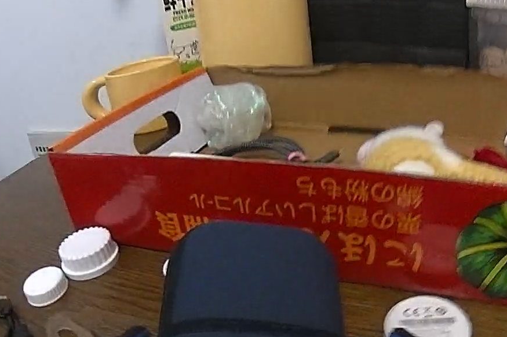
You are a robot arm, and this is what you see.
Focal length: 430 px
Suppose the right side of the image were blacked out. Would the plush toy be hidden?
yes
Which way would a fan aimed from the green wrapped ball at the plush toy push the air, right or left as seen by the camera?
right
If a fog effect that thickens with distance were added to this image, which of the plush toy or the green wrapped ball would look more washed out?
the green wrapped ball
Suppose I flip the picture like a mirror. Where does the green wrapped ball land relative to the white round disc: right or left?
right
